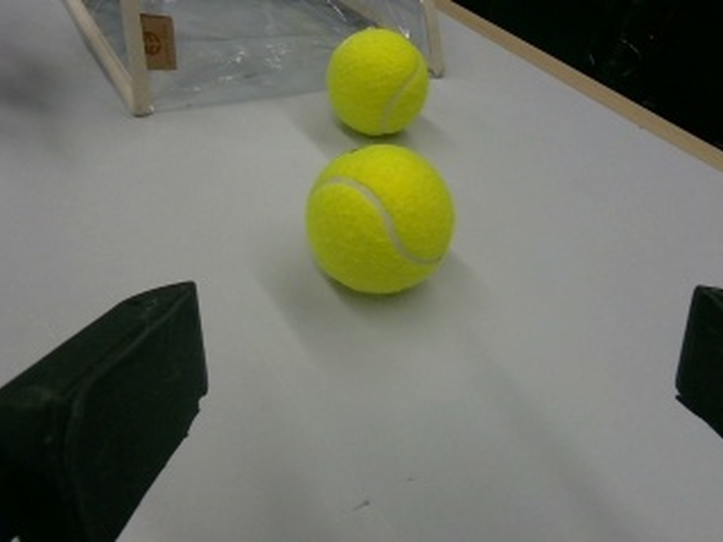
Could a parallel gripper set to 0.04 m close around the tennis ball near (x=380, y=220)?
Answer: No
